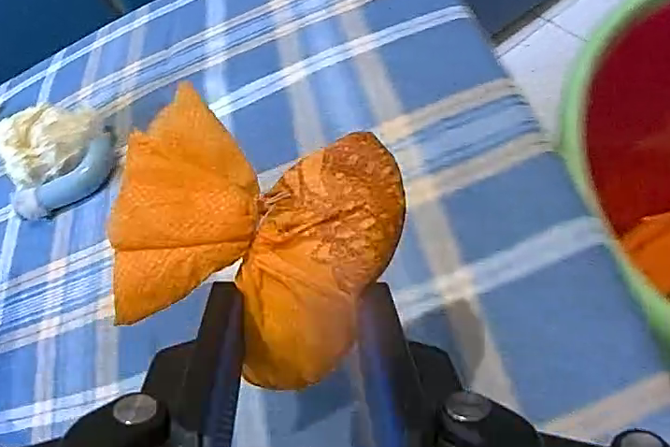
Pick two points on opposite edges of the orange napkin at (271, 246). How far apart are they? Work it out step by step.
Real size ≈ 6.0 cm
Edges: (114, 204), (377, 276)
Size in pixels = √((377 - 114)² + (276 - 204)²) = 273 px
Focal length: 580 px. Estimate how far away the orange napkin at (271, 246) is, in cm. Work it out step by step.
Distance from the camera = focal length · real size / size in pixels = 580 · 6.0 / 273 = 12.7 cm
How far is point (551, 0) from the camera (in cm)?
107.0
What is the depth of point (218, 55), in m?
0.358
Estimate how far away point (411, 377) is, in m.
0.083
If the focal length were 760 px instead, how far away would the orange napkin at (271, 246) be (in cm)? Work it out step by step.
Distance from the camera = focal length · real size / size in pixels = 760 · 6.0 / 273 = 16.7 cm
